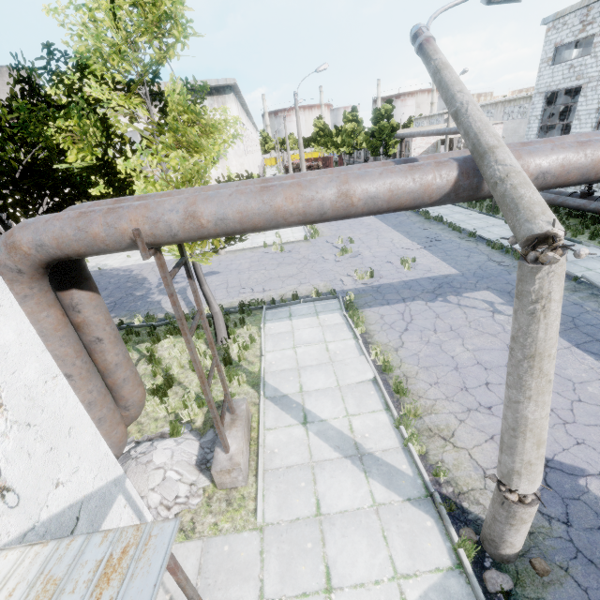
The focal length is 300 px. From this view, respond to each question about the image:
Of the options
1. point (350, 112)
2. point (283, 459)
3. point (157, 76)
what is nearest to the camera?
point (283, 459)

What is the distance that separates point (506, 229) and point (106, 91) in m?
19.4

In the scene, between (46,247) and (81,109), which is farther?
(81,109)

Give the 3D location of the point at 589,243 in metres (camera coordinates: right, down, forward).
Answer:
(13.29, -2.61, 13.79)

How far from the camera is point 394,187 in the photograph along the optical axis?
3.69m

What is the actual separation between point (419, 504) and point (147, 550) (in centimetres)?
461

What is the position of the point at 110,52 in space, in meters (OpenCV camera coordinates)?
(-3.71, -4.82, 5.86)

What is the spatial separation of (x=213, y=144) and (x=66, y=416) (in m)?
6.43

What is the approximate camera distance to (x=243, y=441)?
6.12m

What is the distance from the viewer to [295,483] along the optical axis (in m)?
5.82

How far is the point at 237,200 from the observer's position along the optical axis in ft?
11.9

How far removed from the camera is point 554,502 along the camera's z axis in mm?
5008

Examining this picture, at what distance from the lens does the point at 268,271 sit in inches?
627

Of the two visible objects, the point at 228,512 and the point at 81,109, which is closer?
the point at 228,512

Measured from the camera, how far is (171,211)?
3.59 metres

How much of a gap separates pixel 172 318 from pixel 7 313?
9666 mm

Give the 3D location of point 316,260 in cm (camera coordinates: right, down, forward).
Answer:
(91, -220, 1656)

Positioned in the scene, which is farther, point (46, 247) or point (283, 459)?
point (283, 459)

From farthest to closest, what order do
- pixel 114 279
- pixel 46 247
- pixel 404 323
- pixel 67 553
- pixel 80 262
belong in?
pixel 114 279 > pixel 404 323 > pixel 80 262 > pixel 46 247 > pixel 67 553

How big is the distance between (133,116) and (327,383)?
8.47 m

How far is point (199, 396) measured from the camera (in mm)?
8266

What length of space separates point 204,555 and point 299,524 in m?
1.61

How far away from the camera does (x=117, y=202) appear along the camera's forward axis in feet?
14.6
